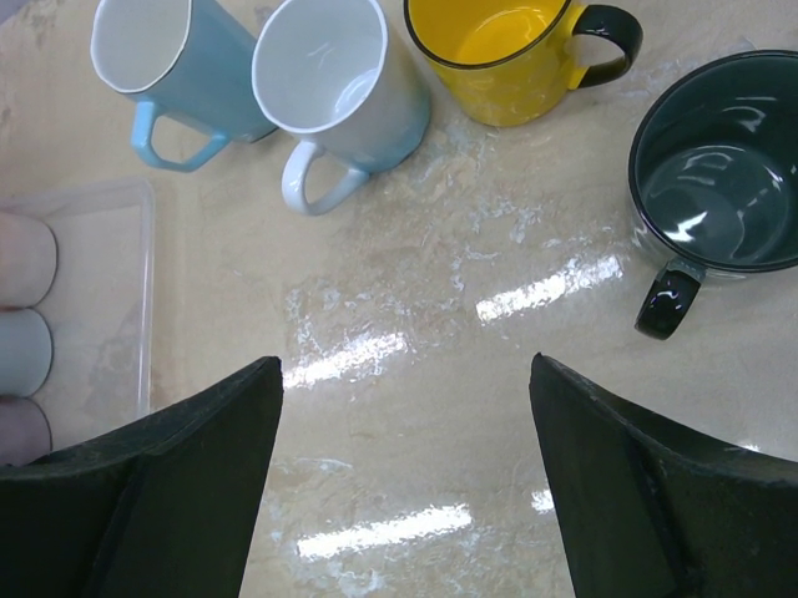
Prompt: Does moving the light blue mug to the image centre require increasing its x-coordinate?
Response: yes

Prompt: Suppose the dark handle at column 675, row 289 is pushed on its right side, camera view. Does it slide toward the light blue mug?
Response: yes

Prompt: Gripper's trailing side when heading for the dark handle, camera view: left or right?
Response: left

